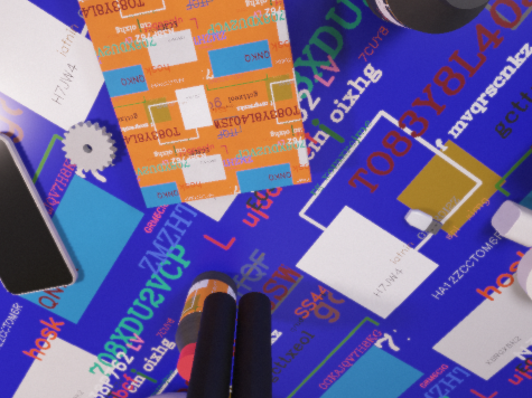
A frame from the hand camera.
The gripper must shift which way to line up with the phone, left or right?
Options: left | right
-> left
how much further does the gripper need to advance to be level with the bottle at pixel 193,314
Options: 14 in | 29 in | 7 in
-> 7 in
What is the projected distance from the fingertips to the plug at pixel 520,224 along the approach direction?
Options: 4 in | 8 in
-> 8 in
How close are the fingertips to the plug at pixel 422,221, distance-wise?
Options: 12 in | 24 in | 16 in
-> 12 in
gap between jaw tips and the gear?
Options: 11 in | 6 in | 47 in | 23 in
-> 11 in
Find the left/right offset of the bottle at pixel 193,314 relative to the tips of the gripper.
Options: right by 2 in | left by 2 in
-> left by 2 in
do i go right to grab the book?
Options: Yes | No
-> No
